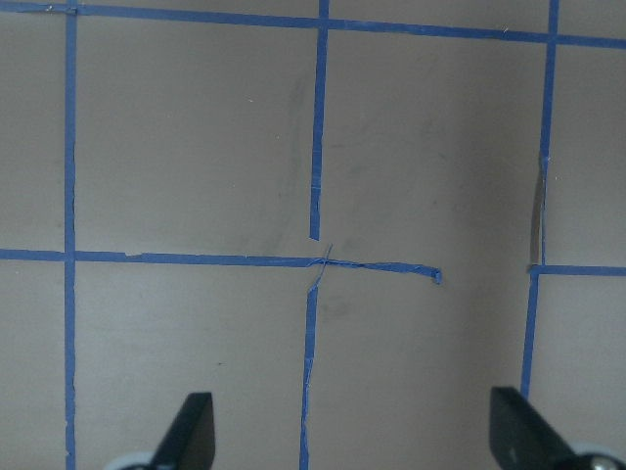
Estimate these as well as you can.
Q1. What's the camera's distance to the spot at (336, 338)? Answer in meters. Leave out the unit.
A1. 0.486

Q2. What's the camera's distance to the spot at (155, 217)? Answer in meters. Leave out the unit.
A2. 0.463

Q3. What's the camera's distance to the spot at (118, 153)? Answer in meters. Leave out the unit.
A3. 0.454

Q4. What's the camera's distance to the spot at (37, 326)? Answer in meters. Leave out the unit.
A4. 0.467

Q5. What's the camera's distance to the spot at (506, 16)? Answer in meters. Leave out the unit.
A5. 0.464

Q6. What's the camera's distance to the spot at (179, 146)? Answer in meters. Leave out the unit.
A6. 0.457

